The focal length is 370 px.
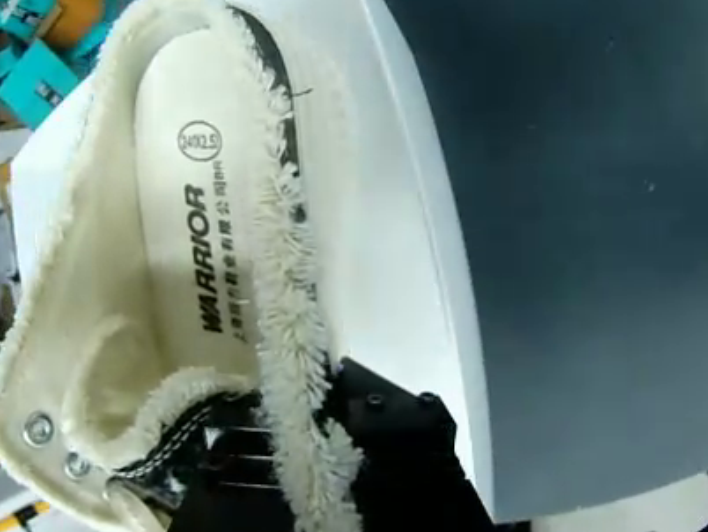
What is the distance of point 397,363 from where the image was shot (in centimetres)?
11.4

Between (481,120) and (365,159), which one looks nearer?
(365,159)

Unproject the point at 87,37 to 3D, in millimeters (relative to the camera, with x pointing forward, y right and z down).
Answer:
(1083, -1169, -981)

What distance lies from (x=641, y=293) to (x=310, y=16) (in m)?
0.254

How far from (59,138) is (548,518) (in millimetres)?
472

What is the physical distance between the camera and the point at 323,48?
104 mm

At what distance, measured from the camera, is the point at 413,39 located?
222 millimetres

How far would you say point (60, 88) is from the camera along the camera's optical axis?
39.48 inches

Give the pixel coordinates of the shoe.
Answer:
[73, 328]

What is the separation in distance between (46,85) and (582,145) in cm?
163.9

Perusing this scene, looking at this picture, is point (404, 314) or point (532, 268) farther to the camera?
point (532, 268)

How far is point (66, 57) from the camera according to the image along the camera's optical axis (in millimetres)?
1080

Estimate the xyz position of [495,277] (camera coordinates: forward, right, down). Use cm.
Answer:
(23.1, 9.2, 0.9)

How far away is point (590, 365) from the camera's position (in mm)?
216

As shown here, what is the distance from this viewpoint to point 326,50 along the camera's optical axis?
0.103m

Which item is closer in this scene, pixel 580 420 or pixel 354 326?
pixel 354 326

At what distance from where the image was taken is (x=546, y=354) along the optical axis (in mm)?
226

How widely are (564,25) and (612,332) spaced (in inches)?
8.36
